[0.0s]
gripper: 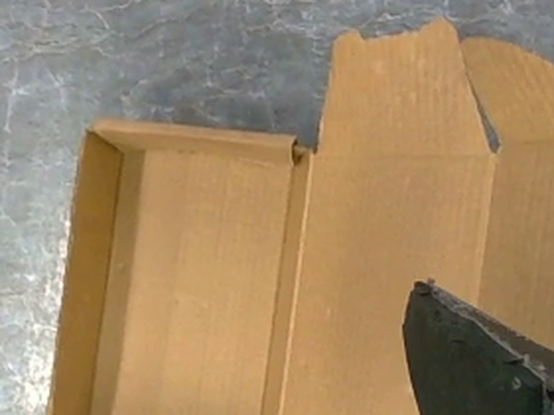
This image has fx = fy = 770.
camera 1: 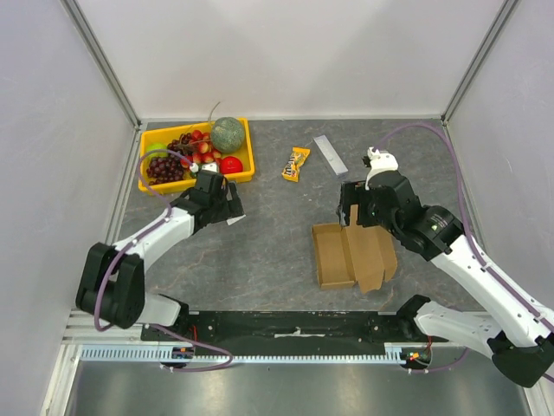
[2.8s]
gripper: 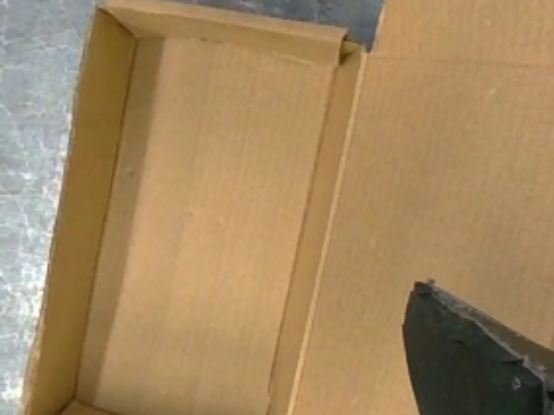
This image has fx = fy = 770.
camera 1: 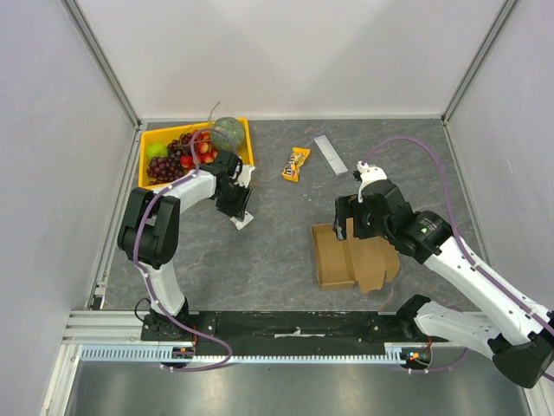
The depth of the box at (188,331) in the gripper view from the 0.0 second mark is 0.376m.
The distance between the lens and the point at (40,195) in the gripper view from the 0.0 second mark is 0.384m.
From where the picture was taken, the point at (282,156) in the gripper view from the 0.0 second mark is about 0.345m away.
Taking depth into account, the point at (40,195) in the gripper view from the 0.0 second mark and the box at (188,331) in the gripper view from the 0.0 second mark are 0.102m apart.
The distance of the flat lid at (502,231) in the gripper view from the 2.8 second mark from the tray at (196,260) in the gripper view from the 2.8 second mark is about 0.147m.
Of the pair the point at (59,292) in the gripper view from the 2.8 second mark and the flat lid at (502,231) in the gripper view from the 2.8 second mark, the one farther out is the point at (59,292) in the gripper view from the 2.8 second mark.
